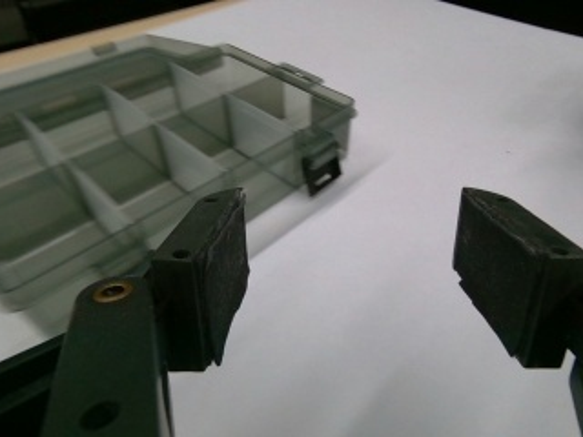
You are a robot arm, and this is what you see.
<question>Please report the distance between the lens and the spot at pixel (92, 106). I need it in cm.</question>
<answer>26.2 cm</answer>
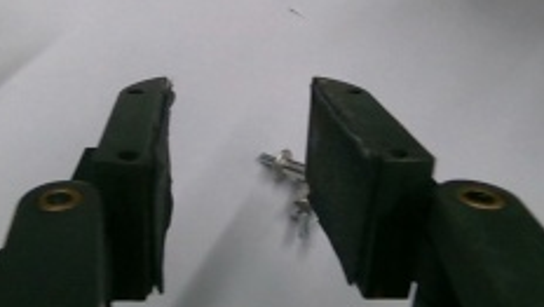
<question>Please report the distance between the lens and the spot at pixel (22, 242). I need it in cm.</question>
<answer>6.3 cm</answer>
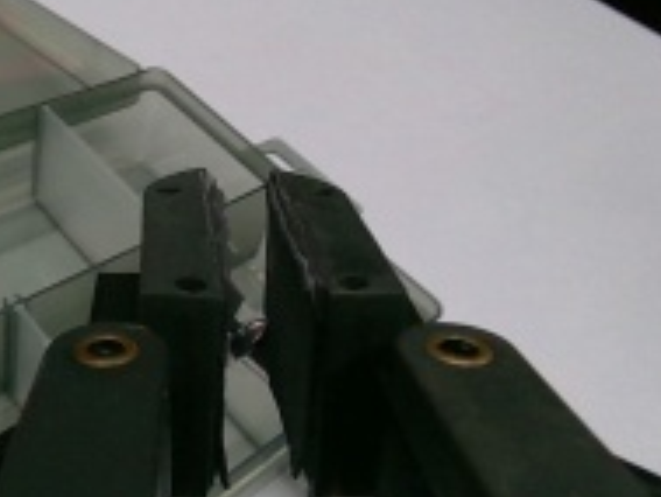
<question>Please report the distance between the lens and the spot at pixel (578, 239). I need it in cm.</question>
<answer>33.6 cm</answer>
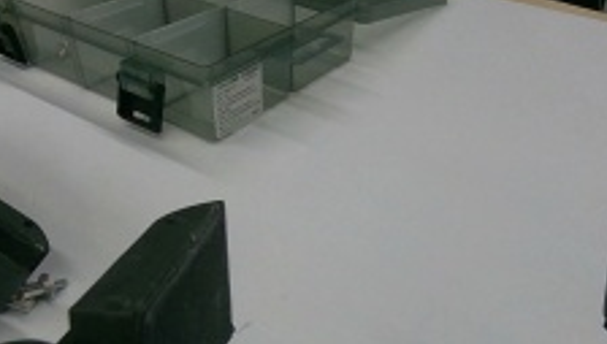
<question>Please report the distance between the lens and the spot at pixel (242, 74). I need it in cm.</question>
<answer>28.9 cm</answer>
